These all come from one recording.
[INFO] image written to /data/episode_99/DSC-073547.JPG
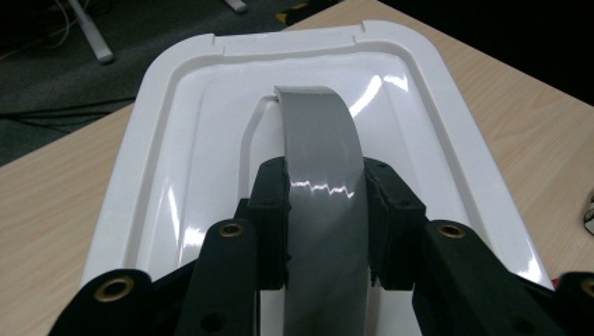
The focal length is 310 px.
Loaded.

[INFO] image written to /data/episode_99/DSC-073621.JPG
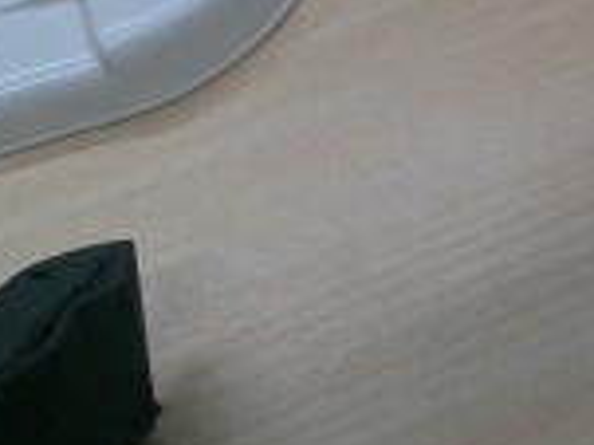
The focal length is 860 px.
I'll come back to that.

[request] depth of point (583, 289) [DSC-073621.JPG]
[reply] Its depth is about 10.9 cm.
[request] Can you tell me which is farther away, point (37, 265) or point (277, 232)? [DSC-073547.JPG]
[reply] I'd go with point (37, 265).
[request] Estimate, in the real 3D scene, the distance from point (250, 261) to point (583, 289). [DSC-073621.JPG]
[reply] I get 4.5 cm.
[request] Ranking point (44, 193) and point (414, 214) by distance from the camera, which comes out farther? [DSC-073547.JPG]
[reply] Farther: point (44, 193)
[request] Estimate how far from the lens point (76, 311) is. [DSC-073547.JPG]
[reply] The camera is 5.2 cm from point (76, 311).
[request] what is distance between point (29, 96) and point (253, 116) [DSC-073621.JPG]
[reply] Around 3.0 cm, point to point.
